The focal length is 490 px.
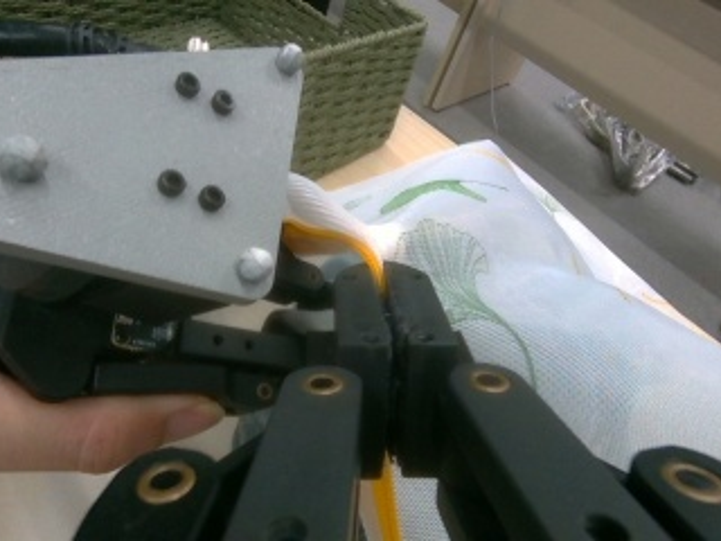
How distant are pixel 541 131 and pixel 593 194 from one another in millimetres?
362

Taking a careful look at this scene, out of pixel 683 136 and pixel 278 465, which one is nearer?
pixel 278 465

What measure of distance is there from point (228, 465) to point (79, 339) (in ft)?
0.14

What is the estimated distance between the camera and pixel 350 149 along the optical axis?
1.429 feet

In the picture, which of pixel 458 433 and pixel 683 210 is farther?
pixel 683 210

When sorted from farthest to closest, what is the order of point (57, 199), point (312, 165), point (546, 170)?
1. point (546, 170)
2. point (312, 165)
3. point (57, 199)

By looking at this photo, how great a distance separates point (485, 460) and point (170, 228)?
0.183 feet

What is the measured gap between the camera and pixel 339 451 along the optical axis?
0.07 meters

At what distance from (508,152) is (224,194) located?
76.84 inches

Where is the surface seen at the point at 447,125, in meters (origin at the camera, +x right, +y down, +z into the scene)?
(0.326, -0.552, 1.879)

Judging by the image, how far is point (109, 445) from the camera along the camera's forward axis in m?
0.09

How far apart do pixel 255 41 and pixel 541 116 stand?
187.7cm

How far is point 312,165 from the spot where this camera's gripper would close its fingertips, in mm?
308

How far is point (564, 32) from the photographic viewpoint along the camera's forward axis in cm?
147.9

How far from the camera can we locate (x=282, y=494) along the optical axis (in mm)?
60

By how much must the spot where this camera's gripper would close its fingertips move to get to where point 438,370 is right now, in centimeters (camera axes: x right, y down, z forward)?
(1.2, 1.2, -1.9)

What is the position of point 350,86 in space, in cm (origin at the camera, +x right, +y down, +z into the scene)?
(-0.8, -14.0, 37.3)

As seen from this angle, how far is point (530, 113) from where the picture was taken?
2.11 meters

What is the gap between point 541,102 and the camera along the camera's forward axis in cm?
220.3

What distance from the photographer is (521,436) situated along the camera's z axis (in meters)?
0.07

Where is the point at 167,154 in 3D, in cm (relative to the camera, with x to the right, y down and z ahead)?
(-2.8, -1.7, 6.9)

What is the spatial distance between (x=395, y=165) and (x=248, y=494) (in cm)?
42.9

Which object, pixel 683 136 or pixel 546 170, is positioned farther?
pixel 546 170

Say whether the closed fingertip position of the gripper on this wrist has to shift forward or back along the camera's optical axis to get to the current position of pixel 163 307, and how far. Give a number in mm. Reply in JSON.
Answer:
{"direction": "back", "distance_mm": 19}

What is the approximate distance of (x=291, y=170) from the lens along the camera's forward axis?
382mm

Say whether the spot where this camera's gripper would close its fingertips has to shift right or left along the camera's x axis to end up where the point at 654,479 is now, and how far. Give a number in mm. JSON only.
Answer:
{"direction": "right", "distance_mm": 37}

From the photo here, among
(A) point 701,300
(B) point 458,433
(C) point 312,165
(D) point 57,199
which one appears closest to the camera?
(D) point 57,199
